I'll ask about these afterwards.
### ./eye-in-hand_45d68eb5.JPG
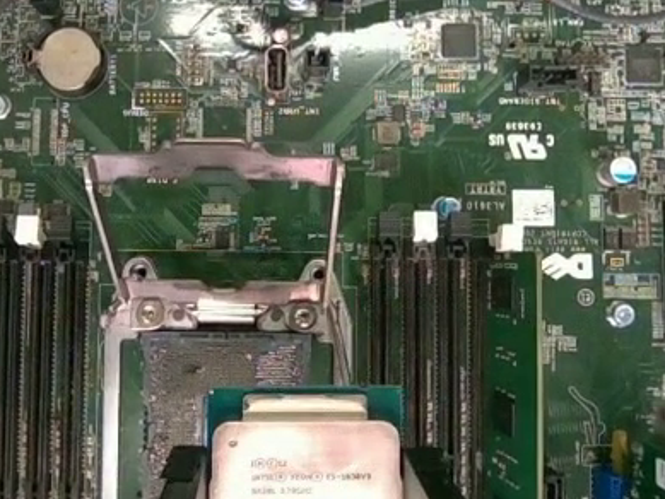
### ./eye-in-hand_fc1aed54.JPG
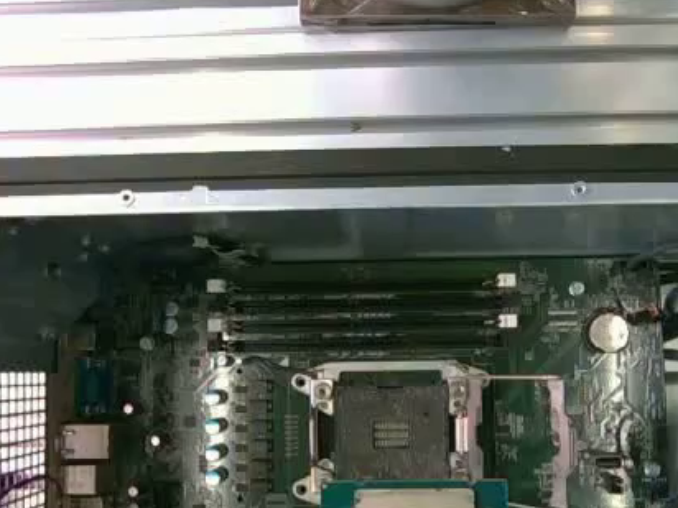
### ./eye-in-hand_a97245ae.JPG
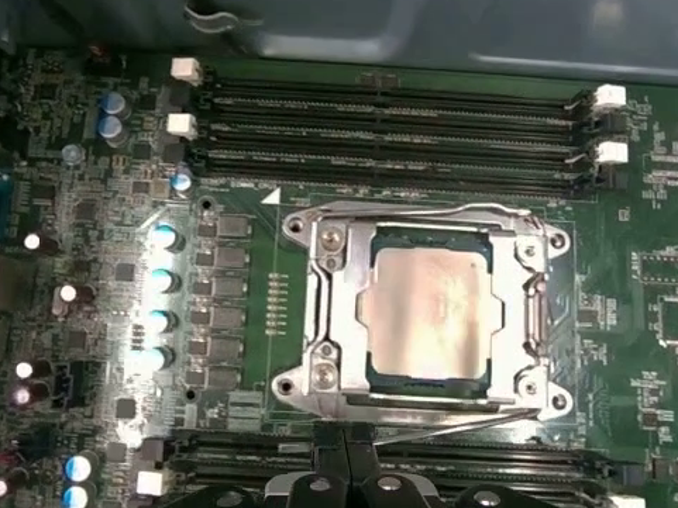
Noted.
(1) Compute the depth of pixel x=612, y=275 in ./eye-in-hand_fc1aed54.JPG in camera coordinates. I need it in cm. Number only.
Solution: 34
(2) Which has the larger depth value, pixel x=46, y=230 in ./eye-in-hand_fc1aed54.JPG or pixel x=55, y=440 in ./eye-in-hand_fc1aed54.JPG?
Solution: pixel x=55, y=440 in ./eye-in-hand_fc1aed54.JPG
